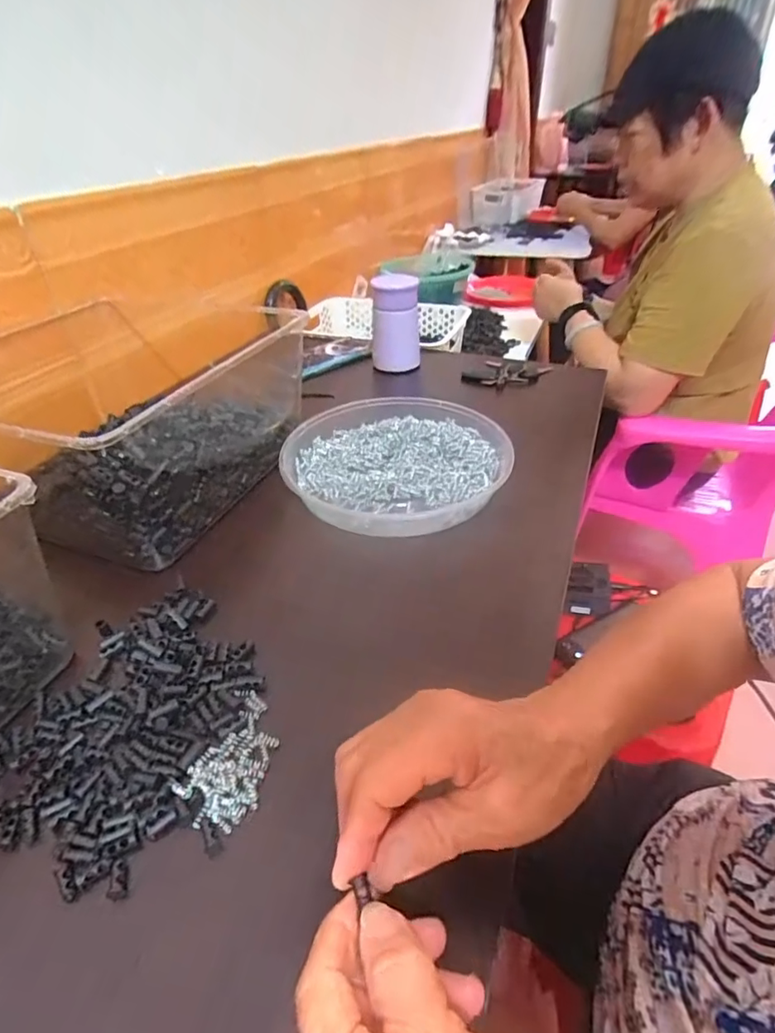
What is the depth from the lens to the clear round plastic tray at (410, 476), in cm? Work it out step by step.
Edges: (278, 466), (513, 466)
Actual size across the view ≈ 25.2 cm
Apparent size = 513 − 278 = 235 px
Focal length ≈ 520 px
Depth = focal length × actual size ÷ apparent size = 520 × 25.2 ÷ 235 = 55.8 cm
